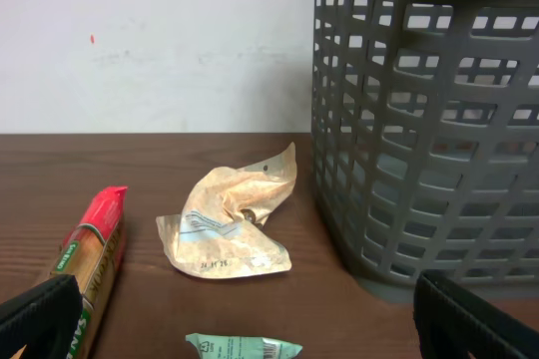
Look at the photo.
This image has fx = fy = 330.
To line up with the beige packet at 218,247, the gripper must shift left.
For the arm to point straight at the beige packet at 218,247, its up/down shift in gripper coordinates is 11.7 centimetres down.
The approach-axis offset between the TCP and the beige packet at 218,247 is 17.2 centimetres.
